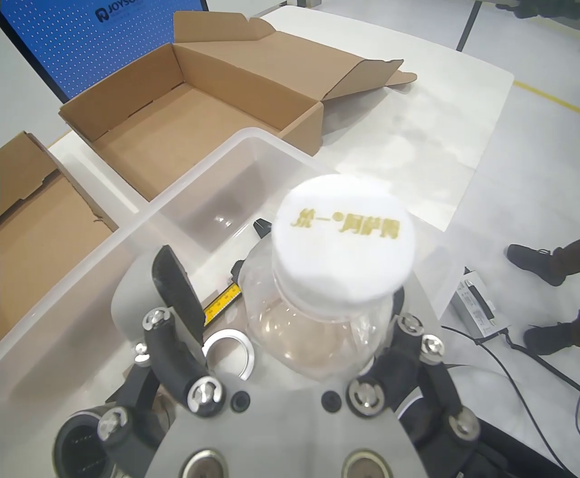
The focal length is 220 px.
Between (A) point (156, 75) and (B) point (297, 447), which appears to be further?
(A) point (156, 75)

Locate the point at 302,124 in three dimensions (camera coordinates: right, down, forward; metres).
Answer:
(0.019, -0.141, 0.242)

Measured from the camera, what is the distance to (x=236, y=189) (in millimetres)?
210

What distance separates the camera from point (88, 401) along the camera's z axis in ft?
0.61

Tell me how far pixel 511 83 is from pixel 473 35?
9.086 feet

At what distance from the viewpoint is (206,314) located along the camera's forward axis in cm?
20.9

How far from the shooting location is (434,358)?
7.6 cm

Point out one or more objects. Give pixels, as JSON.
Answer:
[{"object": "split metal ring", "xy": [229, 351]}, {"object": "clear bottle", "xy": [345, 245]}]

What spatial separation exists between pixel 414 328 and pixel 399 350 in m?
0.01

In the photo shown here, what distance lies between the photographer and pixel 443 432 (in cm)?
5.9

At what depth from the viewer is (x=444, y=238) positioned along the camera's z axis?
0.14m

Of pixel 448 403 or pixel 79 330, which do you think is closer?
pixel 448 403

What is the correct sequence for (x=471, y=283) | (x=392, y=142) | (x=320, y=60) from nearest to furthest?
(x=392, y=142), (x=320, y=60), (x=471, y=283)

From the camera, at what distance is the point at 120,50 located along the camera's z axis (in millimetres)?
1623

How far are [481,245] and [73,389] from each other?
1410 millimetres

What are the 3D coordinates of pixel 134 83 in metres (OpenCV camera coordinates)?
(-0.253, -0.276, 0.340)

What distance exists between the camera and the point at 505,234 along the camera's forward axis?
101.2cm

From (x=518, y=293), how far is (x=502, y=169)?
0.77m
